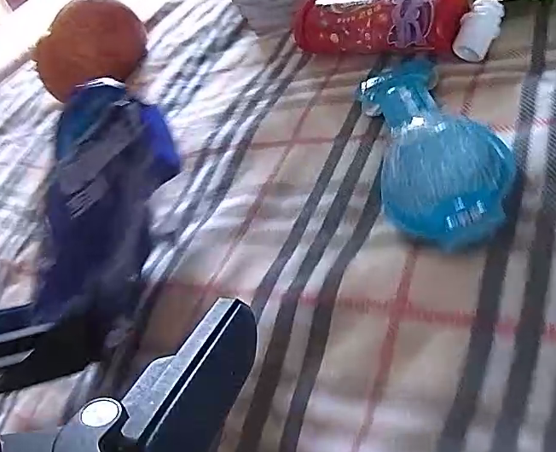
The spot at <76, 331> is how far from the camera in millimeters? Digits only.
176
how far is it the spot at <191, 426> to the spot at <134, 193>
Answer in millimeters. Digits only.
119
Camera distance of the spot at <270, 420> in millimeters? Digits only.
158
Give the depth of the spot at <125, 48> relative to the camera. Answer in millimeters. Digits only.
386
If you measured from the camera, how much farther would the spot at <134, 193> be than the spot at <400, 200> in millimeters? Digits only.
30
